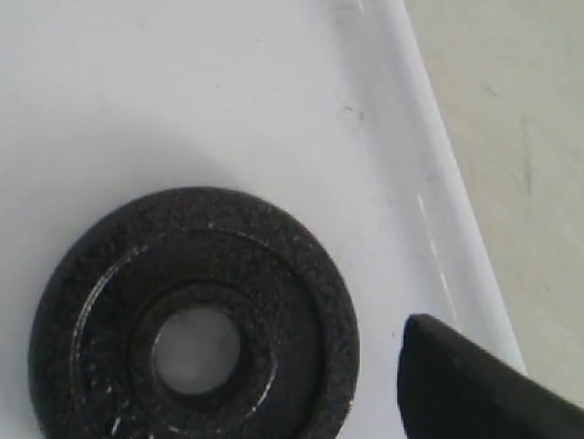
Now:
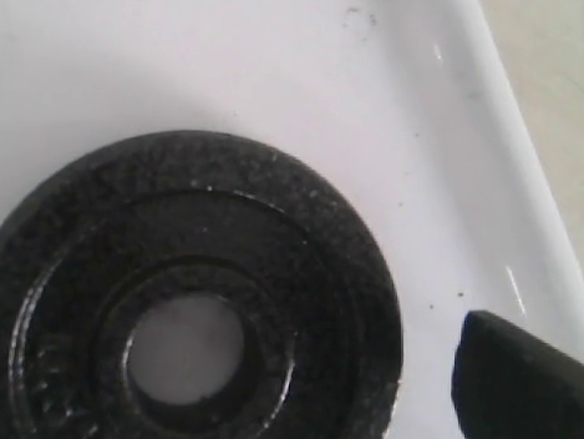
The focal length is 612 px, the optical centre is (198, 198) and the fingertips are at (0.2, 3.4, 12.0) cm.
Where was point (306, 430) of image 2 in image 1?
[283, 417]
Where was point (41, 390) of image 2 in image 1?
[91, 371]
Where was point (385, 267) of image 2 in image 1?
[347, 294]
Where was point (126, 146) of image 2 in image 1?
[164, 195]
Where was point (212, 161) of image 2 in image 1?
[224, 210]
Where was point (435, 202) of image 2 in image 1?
[400, 254]
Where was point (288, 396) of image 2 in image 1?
[271, 389]
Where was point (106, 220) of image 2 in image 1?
[146, 248]
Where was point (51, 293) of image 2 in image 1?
[103, 299]
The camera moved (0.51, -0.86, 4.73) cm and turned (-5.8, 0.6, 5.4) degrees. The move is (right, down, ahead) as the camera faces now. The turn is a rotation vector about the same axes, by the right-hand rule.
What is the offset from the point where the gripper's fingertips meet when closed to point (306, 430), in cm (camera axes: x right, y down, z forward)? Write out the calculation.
Same point in image 1: (283, 417)
Lens distortion: small
Without the rotation = (283, 417) rotated by (5.8, -0.6, -5.4) degrees = (291, 341)
Parallax in y = 341 - 430 = -89 px
Pixels from centre = 341 - 198 = 143 px
Depth = (focal length * move down - pixels from centre * move ahead) / parallax = (612 * (-0.86) - 143 * 4.73) / (-89) = (-526.32 - 676.39) / (-89) = -1202.71 / (-89) = 13.5 cm
Right of the camera = (x - centre x) * depth / focal length = (306 - 198) * 13.5 / 612 = 2.4 cm
Down from the camera = (y - centre y) * depth / focal length = (430 - 198) * 13.5 / 612 = 5.1 cm
From the fingertips = (right, down, depth) - fingertips = (2.4, 5.1, 13.5) - (0.2, 3.4, 12.0) = (2.2, 1.7, 1.5) cm
Between the fingers? no
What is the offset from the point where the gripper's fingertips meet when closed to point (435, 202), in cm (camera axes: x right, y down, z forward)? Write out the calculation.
Same point in image 1: (400, 254)
Lens distortion: small
Without the rotation = (400, 254) rotated by (5.8, -0.6, -5.4) degrees = (394, 173)
Parallax in x = 394 - 435 = -41 px
Pixels from centre = 394 - 198 = 196 px
Depth = (focal length * move right - pixels from centre * move ahead) / parallax = (612 * 0.51 - 196 * 4.73) / (-41) = (312.12 - 927.08) / (-41) = -614.96 / (-41) = 15.0 cm
Right of the camera = (x - centre x) * depth / focal length = (435 - 198) * 15.0 / 612 = 5.8 cm
Down from the camera = (y - centre y) * depth / focal length = (202 - 198) * 15.0 / 612 = 0.1 cm
From the fingertips = (right, down, depth) - fingertips = (5.8, 0.1, 15.0) - (0.2, 3.4, 12.0) = (5.6, -3.3, 3.0) cm
Between the fingers? no
